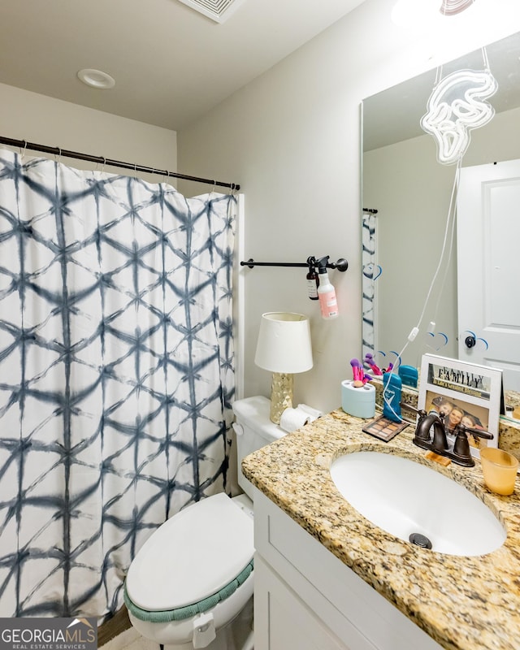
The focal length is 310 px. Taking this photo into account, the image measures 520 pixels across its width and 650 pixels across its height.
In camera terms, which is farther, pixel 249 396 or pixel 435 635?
pixel 249 396

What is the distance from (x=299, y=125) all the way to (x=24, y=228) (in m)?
1.18

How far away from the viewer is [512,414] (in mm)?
874

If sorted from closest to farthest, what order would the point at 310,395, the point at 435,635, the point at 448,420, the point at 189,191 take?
the point at 435,635, the point at 448,420, the point at 310,395, the point at 189,191

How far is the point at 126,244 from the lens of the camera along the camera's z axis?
1.36 metres

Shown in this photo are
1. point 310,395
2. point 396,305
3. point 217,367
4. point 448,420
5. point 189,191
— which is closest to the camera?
point 448,420

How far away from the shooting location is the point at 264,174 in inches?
61.6

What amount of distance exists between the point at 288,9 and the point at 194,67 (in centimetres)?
55

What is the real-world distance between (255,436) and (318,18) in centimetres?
170

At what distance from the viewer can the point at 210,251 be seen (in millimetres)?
1619

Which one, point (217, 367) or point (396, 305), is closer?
point (396, 305)

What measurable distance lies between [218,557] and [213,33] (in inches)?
80.3

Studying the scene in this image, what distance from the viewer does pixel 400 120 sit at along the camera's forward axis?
1.05 m

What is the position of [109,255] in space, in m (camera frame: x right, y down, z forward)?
(-0.64, -0.29, 1.33)

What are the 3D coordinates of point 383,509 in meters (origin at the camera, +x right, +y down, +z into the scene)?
(0.33, 0.50, 0.85)

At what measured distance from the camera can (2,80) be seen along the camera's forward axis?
5.44 ft

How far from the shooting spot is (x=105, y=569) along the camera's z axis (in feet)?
4.69

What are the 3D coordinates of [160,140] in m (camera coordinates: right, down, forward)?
(-0.71, -1.32, 2.24)

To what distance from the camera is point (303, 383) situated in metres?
1.45

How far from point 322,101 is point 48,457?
1.82 m

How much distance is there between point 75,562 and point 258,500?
1106 millimetres

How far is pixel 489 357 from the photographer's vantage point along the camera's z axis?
0.92 meters

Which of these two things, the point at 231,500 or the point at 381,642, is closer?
the point at 381,642
